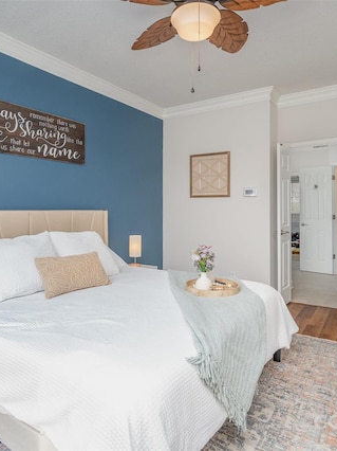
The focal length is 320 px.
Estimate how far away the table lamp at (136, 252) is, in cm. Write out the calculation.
Endpoints: (135, 234), (135, 266)
Physical size ≈ 39.5 cm
Size in pixels = 266 - 234 = 32 px
Depth = focal length * physical size / size in pixels = 320 * 39.5 / 32 = 395.0 cm
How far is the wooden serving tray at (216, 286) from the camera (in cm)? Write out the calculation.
Endpoints: (185, 287), (240, 287)
Physical size ≈ 39.6 cm
Size in pixels = 240 - 185 = 55 px
Depth = focal length * physical size / size in pixels = 320 * 39.6 / 55 = 230.4 cm
